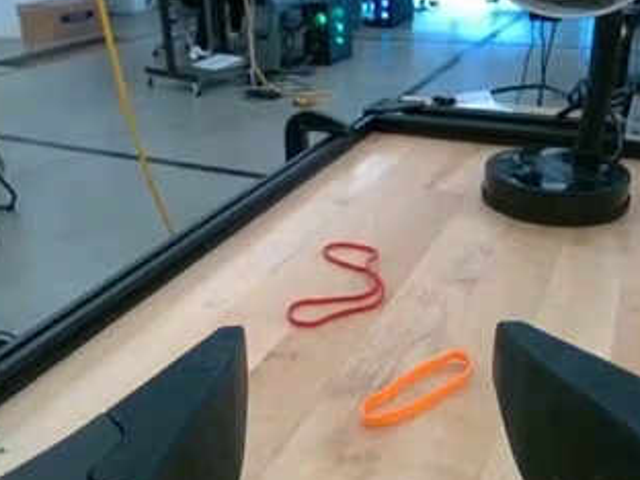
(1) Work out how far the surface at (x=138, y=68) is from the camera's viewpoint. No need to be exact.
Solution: About 5.4 meters
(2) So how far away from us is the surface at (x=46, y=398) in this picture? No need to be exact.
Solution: About 0.4 meters
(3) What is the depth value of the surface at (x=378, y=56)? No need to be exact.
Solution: About 5.2 meters
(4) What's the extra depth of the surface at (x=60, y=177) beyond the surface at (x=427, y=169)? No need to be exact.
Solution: About 2.7 meters
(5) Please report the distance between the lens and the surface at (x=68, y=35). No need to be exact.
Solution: About 6.0 meters
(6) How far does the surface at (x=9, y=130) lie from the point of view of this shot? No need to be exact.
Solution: About 4.1 meters
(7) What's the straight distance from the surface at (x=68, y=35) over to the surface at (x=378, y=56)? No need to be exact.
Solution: About 3.0 meters
